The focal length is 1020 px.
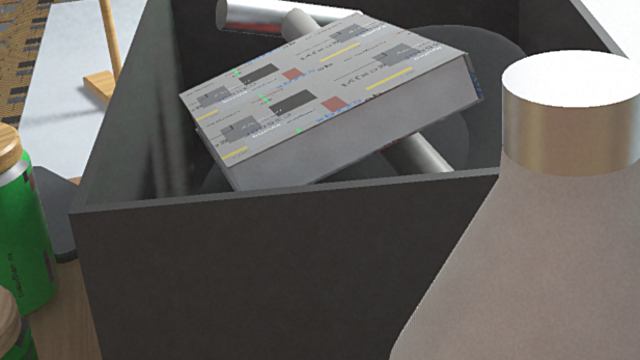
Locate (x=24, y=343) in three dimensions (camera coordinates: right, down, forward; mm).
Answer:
(-152, 84, 523)

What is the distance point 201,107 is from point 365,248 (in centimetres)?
18.8

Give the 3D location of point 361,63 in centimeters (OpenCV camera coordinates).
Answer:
(2.4, -6.6, 57.9)

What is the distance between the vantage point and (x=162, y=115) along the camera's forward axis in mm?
738

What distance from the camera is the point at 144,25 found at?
27.94 inches

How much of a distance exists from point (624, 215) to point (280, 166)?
310 mm

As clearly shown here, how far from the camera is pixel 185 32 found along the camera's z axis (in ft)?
2.787

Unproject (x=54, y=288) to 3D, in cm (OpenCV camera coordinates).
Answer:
(-18.8, 7.7, 71.9)

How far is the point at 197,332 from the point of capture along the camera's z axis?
1.679ft

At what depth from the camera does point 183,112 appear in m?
0.848

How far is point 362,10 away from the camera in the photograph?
33.30 inches

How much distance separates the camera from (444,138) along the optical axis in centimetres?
62.7

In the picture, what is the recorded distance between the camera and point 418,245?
1.614 ft

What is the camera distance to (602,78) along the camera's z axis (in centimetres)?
21.4
